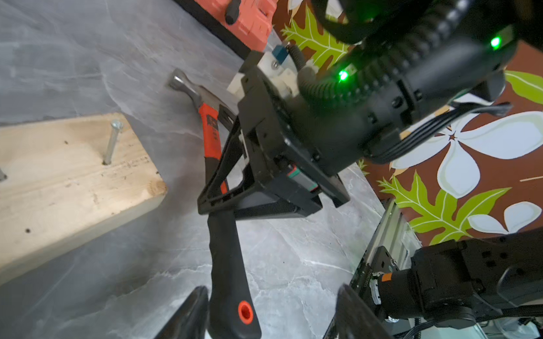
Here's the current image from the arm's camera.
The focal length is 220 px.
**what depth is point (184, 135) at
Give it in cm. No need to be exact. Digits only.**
27

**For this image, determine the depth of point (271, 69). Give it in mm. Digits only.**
195

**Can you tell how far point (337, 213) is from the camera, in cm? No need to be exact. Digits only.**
41

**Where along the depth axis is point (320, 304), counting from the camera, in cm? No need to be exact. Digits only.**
29

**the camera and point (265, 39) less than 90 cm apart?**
Yes

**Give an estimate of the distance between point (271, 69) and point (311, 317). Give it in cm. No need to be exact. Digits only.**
27

